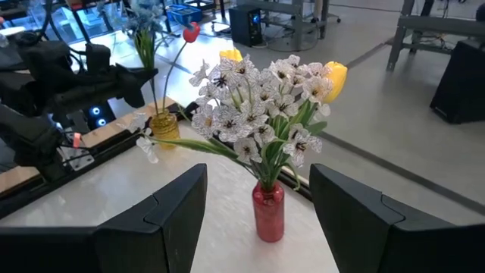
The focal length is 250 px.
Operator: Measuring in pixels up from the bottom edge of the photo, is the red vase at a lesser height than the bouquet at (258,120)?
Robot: yes
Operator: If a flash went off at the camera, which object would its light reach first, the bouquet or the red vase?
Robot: the bouquet
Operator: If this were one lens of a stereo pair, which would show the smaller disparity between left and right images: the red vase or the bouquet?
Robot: the red vase
